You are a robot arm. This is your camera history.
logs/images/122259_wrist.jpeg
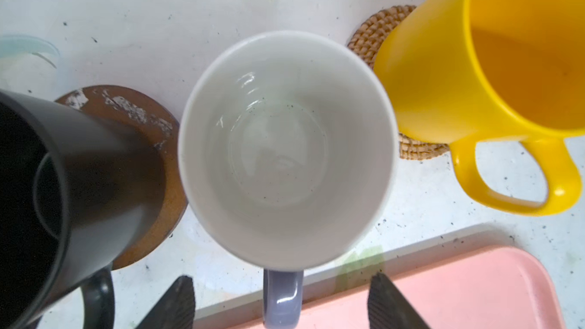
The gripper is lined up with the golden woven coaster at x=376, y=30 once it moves 72 mm right and 51 mm up.
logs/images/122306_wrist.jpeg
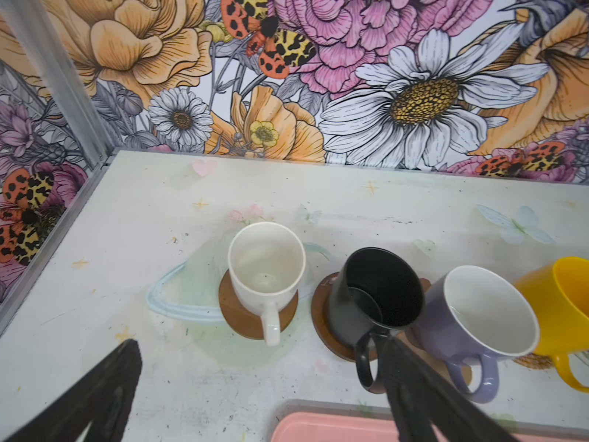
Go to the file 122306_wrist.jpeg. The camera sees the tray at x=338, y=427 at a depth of 265 mm.
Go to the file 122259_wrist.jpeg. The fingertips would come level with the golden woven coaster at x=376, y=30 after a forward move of 161 mm.
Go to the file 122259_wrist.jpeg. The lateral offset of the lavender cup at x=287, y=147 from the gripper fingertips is 5 mm right.
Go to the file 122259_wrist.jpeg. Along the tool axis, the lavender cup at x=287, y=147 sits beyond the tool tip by 112 mm.
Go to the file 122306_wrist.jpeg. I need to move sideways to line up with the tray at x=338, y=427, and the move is 84 mm right.
